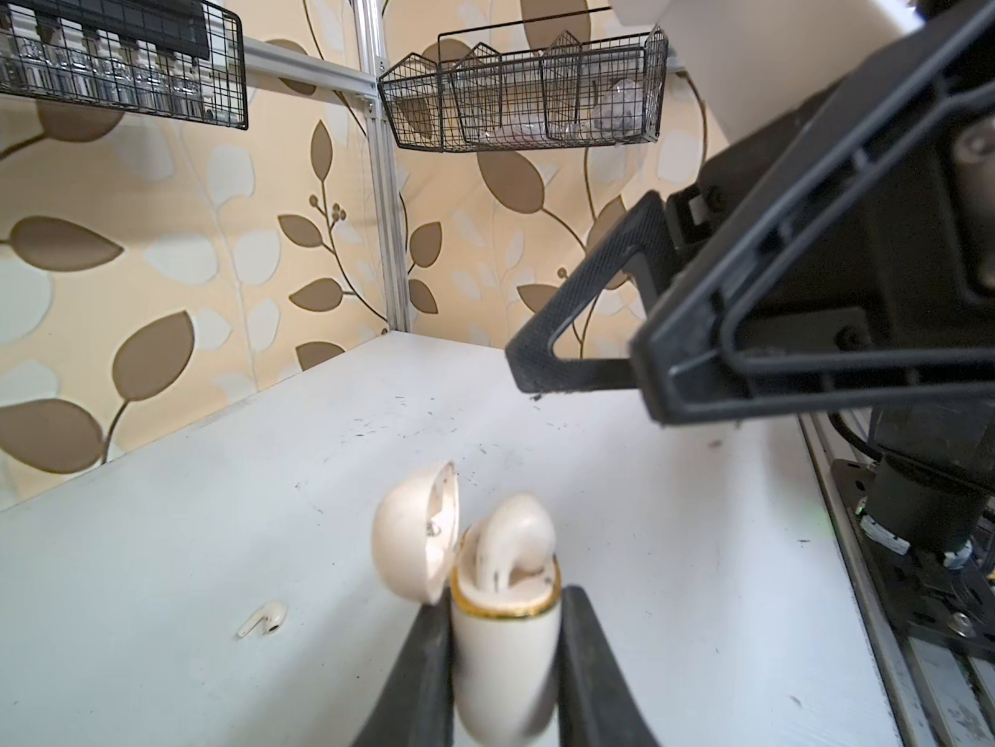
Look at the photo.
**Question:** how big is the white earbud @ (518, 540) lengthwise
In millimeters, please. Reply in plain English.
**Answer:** A ruler laid along the white earbud @ (518, 540) would read about 17 millimeters.

